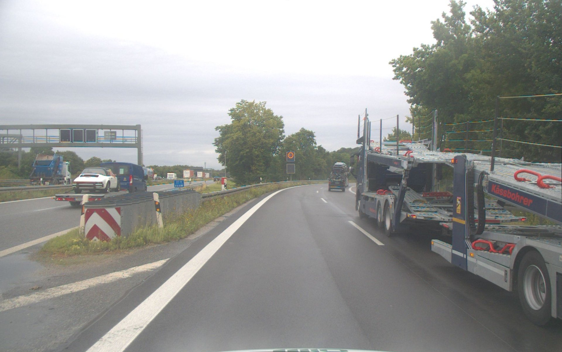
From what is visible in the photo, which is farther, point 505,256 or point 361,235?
point 361,235

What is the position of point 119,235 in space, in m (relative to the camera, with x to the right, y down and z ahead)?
(-3.50, 1.24, 9.95)

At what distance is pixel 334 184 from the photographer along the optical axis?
52.4 metres

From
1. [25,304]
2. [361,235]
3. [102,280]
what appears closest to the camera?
[25,304]

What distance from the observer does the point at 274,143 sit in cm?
5142

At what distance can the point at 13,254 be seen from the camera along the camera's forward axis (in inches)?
373

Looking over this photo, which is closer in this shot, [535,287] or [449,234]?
[535,287]

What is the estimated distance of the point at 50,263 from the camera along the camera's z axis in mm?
8460

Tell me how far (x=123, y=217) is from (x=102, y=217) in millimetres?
437

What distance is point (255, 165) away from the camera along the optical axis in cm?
5229

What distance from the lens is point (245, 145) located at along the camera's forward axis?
167 feet

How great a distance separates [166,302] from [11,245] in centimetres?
680

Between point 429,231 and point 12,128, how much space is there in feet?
240

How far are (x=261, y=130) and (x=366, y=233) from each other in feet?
137

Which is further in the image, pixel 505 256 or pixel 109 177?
pixel 109 177

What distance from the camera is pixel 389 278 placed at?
7.36 metres

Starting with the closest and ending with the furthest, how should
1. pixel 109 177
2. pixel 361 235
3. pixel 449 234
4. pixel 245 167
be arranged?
pixel 449 234, pixel 361 235, pixel 109 177, pixel 245 167

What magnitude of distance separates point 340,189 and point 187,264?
45920 mm

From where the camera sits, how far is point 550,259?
16.1 ft

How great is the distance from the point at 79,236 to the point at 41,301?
18.2 ft

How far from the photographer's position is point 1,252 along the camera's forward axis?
962 centimetres

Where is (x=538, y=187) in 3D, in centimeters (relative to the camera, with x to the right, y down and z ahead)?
(275, 14, 514)

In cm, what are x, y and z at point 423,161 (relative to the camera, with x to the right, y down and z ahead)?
(284, -23, 974)
